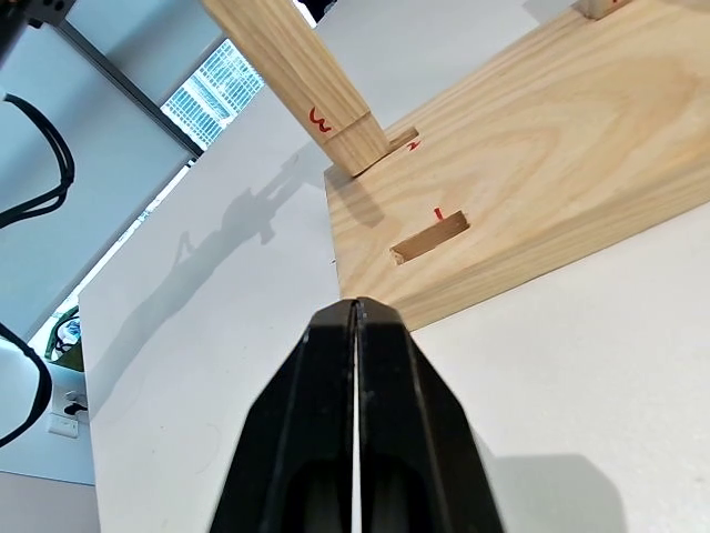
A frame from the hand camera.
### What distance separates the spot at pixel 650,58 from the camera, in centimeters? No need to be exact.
14

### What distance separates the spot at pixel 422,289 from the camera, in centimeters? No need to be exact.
15

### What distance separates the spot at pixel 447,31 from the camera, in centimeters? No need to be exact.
30

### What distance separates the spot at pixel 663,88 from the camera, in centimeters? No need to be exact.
13

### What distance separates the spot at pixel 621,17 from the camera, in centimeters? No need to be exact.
16

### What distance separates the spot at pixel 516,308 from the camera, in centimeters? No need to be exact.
14

